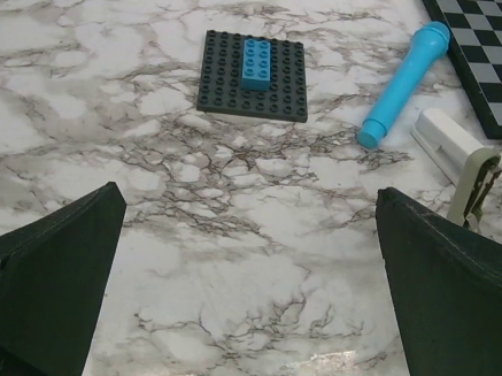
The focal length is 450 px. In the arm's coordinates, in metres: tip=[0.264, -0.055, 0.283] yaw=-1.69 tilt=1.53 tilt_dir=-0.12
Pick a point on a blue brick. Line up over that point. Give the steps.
Blue brick: pixel (256, 52)
Going straight down, the gripper lands at: (201, 367)
Error right in the picture ≈ 0.035 m
Error up in the picture ≈ 0.338 m
Picture right, in the arm's axes = (cos(yaw), sin(yaw)) = (cos(-1.69), sin(-1.69)) = (-0.119, -0.993)
Picture up, in the arm's axes = (-sin(yaw), cos(yaw)) = (0.993, -0.119)
Move = error right × picture right + error up × picture up = 0.035 × (-0.119, -0.993) + 0.338 × (0.993, -0.119) = (0.331, -0.075) m
Goal = tip + move = (0.264, -0.055) + (0.331, -0.075) = (0.595, -0.130) m
Distance to move = √(0.331² + (-0.075)²) = 0.339 m
Lined up before the move (within 0.02 m)? 0.339 ≥ 0.02, so no
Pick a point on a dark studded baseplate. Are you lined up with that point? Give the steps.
Dark studded baseplate: pixel (221, 92)
Going straight down, the gripper lands at: (201, 367)
Error right in the picture ≈ -0.003 m
Error up in the picture ≈ 0.285 m
Picture right, in the arm's axes = (cos(yaw), sin(yaw)) = (cos(-1.69), sin(-1.69)) = (-0.119, -0.993)
Picture up, in the arm's axes = (-sin(yaw), cos(yaw)) = (0.993, -0.119)
Move = error right × picture right + error up × picture up = -0.003 × (-0.119, -0.993) + 0.285 × (0.993, -0.119) = (0.283, -0.031) m
Goal = tip + move = (0.264, -0.055) + (0.283, -0.031) = (0.547, -0.086) m
Distance to move = √(0.283² + (-0.031)²) = 0.285 m
Lined up (within 0.02 m)? 0.285 ≥ 0.02, so no
